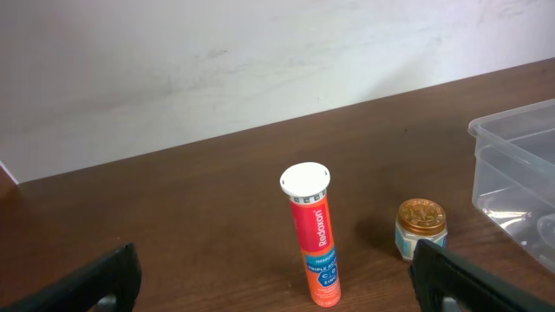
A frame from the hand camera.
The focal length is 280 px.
### The small gold-lidded jar's position minus the fingertip position, in camera axes x right, y down, z forward, units of millimetres: what is it?
(123, 24, 145)

